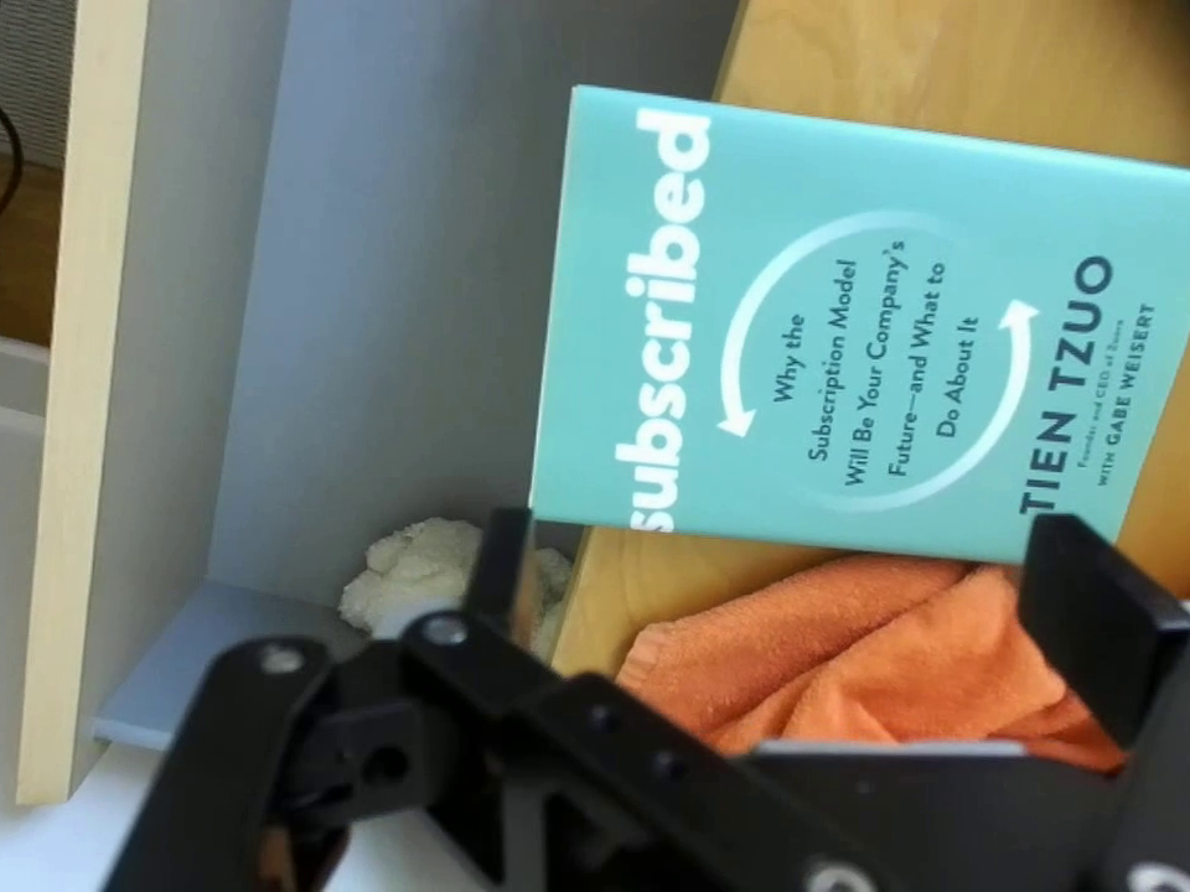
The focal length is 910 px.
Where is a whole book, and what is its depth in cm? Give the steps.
Position in the image: (874, 335)
Opposite edges: (551, 300), (1171, 386)
Span in pixels = √((1171 - 551)² + (386 - 300)²) = 626 px
Real span ≈ 23.3 cm
Depth = focal length × real span / span in pixels = 910 × 23.3 / 626 = 33.9 cm
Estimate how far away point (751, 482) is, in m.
0.347
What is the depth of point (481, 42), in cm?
52.8
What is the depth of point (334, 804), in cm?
11.2
